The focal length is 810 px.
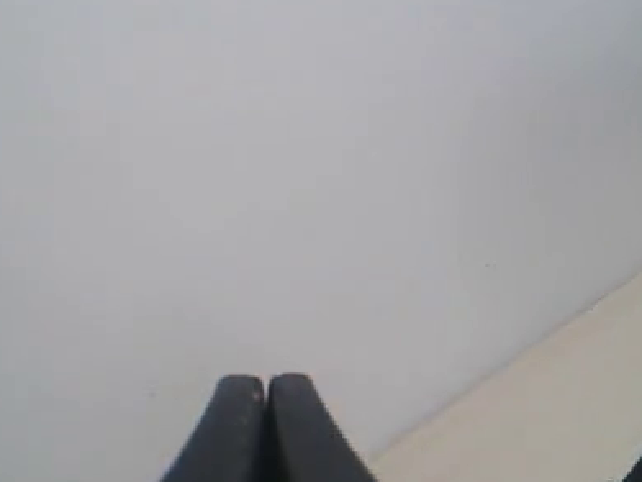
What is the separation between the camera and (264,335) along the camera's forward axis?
0.688m

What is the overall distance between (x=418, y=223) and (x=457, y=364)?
131 millimetres

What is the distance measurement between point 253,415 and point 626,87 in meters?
0.619

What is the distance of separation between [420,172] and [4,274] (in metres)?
0.352

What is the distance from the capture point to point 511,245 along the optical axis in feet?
2.235

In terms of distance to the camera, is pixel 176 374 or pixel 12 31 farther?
pixel 176 374

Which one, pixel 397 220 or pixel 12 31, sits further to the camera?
pixel 397 220

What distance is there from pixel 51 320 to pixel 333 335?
238mm

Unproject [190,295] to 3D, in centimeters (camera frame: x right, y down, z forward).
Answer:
(-10.9, 4.6, 67.3)

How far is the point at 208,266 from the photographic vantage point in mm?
667

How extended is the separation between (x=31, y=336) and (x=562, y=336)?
0.442 metres

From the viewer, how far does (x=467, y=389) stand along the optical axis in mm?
714

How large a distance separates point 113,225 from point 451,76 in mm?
295

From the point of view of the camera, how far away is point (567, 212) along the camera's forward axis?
26.65 inches

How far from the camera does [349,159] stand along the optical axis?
0.651 m

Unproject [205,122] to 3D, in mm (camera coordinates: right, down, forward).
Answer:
(-92, -94, 632)

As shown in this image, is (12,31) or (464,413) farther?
(464,413)

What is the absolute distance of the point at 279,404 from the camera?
10.6cm

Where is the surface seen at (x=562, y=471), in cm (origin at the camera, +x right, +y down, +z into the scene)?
(15.5, 14.8, 54.6)

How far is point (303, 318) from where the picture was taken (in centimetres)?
68.6

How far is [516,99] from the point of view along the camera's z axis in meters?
0.648
